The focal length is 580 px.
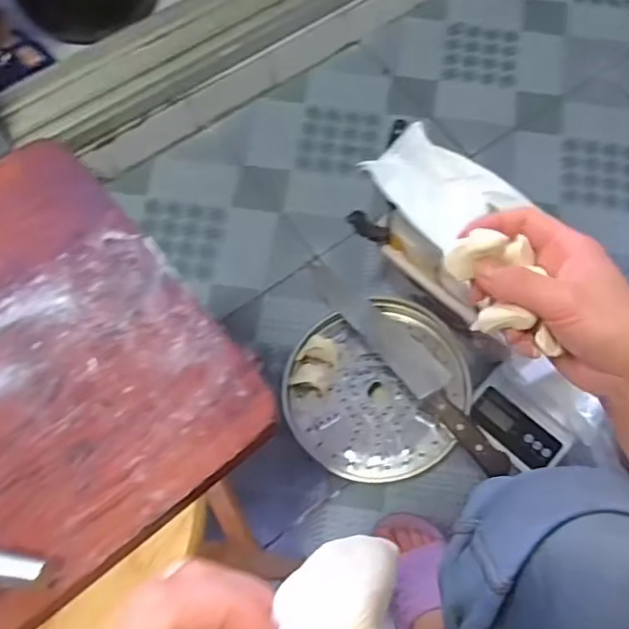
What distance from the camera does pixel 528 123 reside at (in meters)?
0.92

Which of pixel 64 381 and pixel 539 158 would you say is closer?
pixel 64 381

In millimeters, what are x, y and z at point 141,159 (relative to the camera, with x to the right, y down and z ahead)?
(-254, -226, 967)

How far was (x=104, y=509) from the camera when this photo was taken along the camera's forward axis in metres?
0.32

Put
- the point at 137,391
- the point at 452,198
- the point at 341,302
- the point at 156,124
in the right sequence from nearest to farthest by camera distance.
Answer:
the point at 137,391 → the point at 452,198 → the point at 341,302 → the point at 156,124

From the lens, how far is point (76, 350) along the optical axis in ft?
1.17

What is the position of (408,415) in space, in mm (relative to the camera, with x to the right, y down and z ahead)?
(123, 132, 710)

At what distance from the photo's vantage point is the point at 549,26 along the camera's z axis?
96.8 cm

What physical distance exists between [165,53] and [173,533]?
786 mm

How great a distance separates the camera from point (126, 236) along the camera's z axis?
384 millimetres

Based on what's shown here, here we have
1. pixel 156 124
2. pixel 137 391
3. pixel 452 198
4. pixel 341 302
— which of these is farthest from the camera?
pixel 156 124

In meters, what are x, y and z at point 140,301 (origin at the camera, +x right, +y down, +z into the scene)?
(-0.099, -0.003, 0.364)

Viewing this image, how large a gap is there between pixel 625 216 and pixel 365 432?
1.716 feet

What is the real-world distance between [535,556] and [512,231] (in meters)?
0.19

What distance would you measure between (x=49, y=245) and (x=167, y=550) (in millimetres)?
213

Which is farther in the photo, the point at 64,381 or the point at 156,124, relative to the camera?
the point at 156,124

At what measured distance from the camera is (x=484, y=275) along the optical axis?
0.33 m

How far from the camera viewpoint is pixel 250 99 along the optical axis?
39.04 inches

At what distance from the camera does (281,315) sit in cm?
85.0

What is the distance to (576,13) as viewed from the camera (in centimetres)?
94.4

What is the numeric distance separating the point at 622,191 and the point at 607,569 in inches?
28.38

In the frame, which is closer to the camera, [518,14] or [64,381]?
[64,381]

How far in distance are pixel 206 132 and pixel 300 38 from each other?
0.21 m
